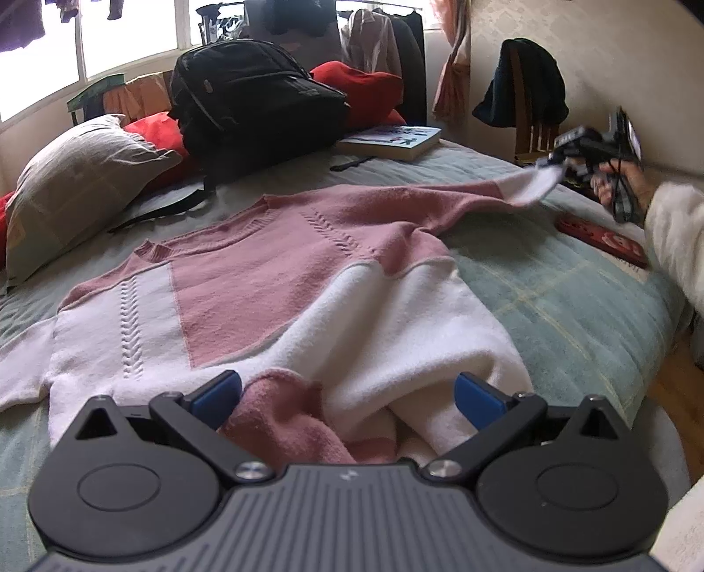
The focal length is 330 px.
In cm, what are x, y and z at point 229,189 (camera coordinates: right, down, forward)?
(-22.2, -20.1, 56.4)

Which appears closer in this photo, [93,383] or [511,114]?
[93,383]

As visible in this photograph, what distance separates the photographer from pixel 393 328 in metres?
0.24

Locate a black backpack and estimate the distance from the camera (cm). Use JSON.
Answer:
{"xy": [250, 100], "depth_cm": 51.8}

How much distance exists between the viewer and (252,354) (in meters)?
0.23

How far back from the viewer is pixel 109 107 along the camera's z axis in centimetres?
116.6

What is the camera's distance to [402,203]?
394 mm

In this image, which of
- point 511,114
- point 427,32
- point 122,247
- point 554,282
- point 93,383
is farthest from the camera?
point 427,32

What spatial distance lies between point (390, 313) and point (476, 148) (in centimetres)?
194.7

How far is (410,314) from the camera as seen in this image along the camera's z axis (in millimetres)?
253

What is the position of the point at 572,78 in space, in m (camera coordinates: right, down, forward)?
(1.064, -1.035, 1.012)

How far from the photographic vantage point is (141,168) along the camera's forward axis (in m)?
0.51

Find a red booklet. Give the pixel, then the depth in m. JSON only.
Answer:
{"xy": [603, 240], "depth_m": 0.371}

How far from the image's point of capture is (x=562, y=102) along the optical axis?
948mm

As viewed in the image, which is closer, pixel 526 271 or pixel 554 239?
pixel 526 271

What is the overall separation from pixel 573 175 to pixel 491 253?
0.27 meters

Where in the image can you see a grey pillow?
(74, 184)

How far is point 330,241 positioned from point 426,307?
0.13 m

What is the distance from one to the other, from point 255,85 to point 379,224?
1.396ft

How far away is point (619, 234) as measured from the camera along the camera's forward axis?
0.39 meters

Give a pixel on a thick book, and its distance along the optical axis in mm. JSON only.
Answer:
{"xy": [391, 140], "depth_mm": 709}
